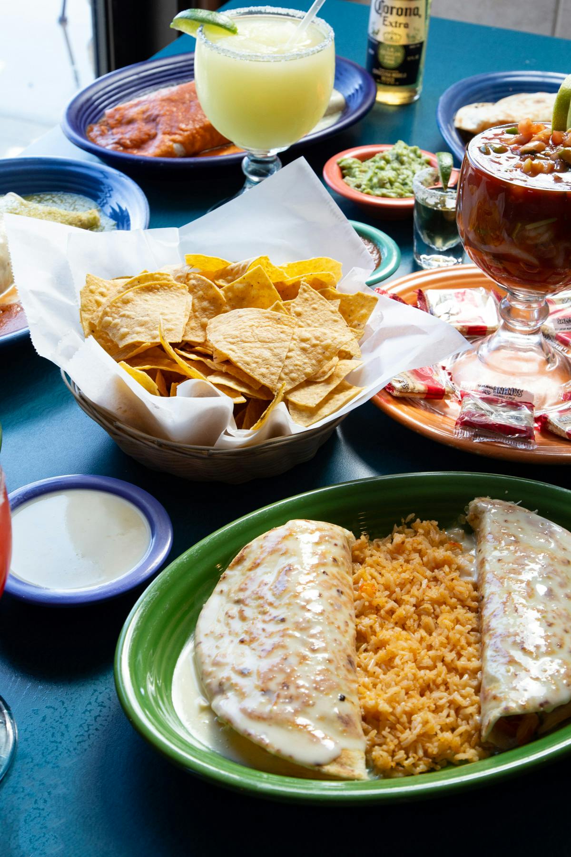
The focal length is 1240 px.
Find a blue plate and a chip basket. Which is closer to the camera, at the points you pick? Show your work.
Blue plate: pixel (182, 74), depth: about 134.1 cm
Chip basket: pixel (205, 455), depth: about 79.1 cm
Depths: 79.1 < 134.1
Closer to the camera: chip basket
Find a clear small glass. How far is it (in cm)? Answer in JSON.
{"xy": [435, 222], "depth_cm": 101.5}
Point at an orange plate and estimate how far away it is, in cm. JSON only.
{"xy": [365, 199], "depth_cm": 108.5}
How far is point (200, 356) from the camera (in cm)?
86.0
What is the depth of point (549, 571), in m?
0.72
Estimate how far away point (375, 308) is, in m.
0.90
